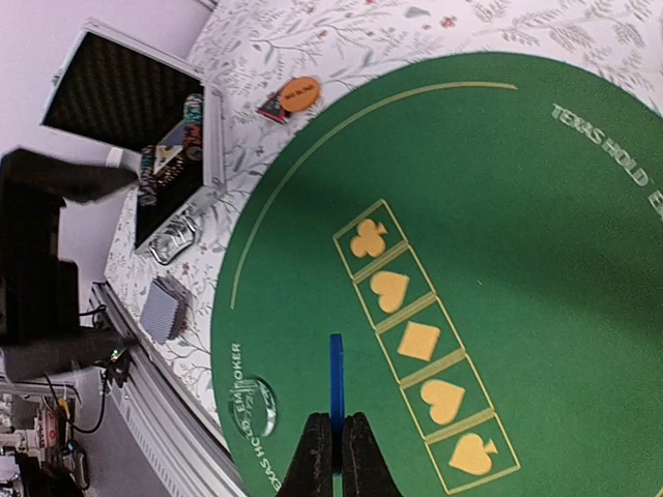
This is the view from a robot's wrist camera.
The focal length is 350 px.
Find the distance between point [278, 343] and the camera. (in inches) 12.4in.
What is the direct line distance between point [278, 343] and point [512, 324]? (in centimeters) 20.3cm.
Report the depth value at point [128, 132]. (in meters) 0.524m.
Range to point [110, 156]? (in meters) 0.628m.
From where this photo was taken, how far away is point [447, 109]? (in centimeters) 26.4cm.
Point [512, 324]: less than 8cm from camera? Nope.
